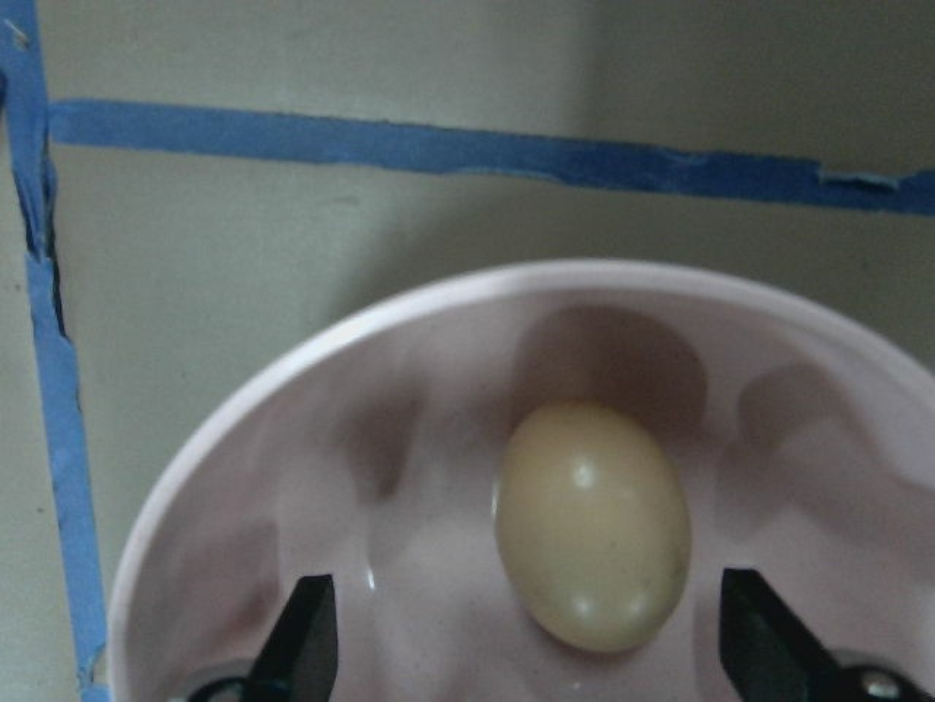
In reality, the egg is 4.2cm wide.
